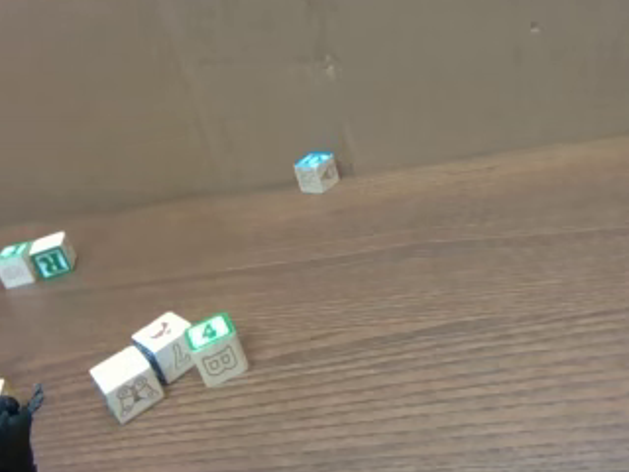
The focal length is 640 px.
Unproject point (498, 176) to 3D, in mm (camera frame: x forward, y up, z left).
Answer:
(559, 54, -165)

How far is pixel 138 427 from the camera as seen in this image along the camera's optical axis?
1.318 ft

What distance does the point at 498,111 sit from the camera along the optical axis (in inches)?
22.88

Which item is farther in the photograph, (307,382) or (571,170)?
(571,170)

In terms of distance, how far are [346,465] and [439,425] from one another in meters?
0.05

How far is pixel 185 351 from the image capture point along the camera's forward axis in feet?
1.38

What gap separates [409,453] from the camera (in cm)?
32.3

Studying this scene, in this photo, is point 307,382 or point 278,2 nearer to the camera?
point 307,382

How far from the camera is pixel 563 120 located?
1.870 feet

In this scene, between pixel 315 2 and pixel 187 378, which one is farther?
pixel 315 2

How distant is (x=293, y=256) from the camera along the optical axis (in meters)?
0.54

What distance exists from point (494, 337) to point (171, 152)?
440 millimetres

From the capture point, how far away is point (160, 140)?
697 mm

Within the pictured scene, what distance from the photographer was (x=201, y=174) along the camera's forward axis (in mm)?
703

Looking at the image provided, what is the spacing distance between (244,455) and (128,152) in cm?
44.8

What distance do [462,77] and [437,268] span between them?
21.0 centimetres

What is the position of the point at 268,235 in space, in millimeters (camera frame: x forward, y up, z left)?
(582, 1, 40)
